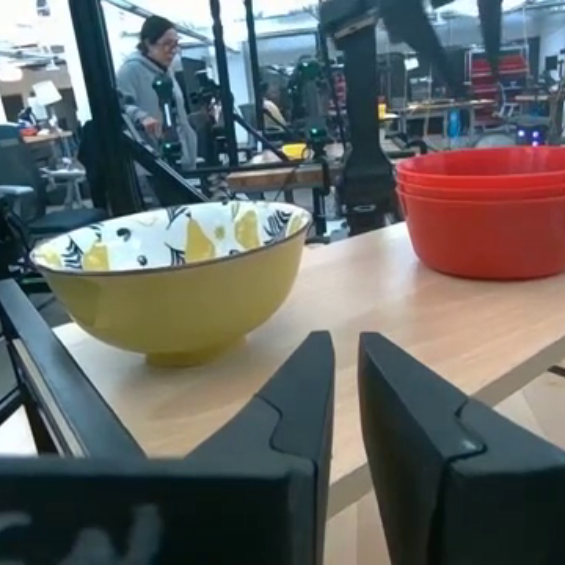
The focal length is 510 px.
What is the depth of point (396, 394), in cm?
7.8
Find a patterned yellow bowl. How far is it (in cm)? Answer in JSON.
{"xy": [168, 277], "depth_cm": 17.0}
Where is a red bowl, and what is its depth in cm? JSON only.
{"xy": [513, 240], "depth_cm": 26.3}
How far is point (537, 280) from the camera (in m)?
0.275
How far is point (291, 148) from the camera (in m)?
2.139
